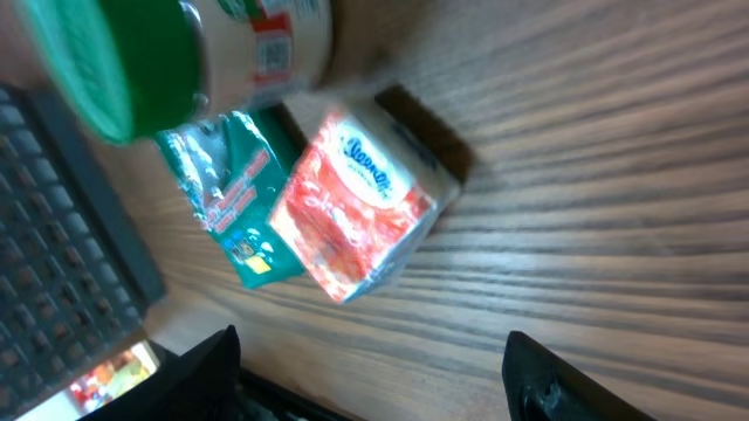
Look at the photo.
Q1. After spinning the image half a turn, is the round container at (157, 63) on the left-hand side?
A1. no

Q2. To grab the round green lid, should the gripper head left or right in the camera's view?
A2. left

